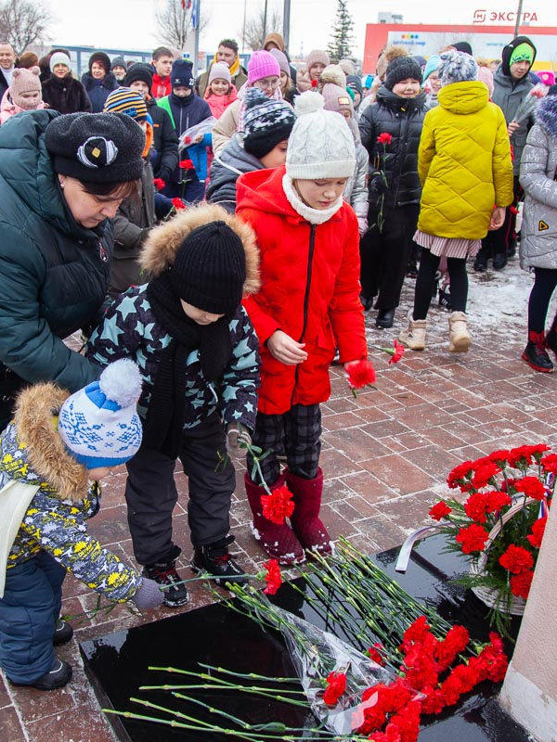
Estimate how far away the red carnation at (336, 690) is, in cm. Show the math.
Edges: (338, 671), (331, 706)
Physical span ≈ 10.2 cm
Span in pixels = √((338 - 331)² + (706 - 671)²) = 36 px
Focal length ≈ 750 px
Depth = focal length · physical span / span in pixels = 750 · 10.2 / 36 = 212.5 cm
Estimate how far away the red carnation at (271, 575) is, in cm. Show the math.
Edges: (273, 559), (272, 595)
Physical span ≈ 12.8 cm
Span in pixels = √((273 - 272)² + (595 - 559)²) = 36 px
Depth = focal length · physical span / span in pixels = 750 · 12.8 / 36 = 266.7 cm
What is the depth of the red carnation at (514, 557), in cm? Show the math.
Edges: (503, 552), (532, 569)
Physical span ≈ 11.3 cm
Span in pixels = √((532 - 503)² + (569 - 552)²) = 34 px
Depth = focal length · physical span / span in pixels = 750 · 11.3 / 34 = 249.3 cm
